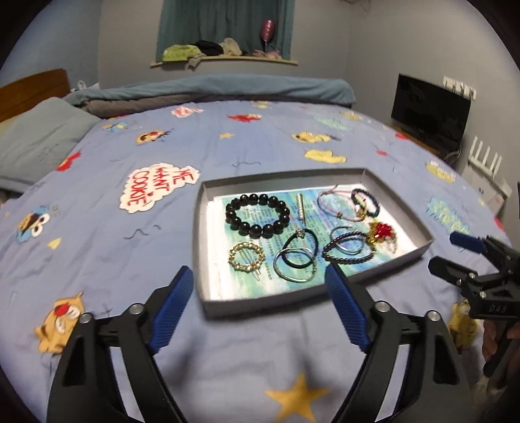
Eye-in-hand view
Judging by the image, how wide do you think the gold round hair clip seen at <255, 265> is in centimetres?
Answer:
4.0 centimeters
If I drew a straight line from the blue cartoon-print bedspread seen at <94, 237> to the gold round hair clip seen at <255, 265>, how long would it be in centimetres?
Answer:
24.0 centimeters
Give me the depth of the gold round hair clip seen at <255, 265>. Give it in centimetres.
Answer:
21.1 centimeters
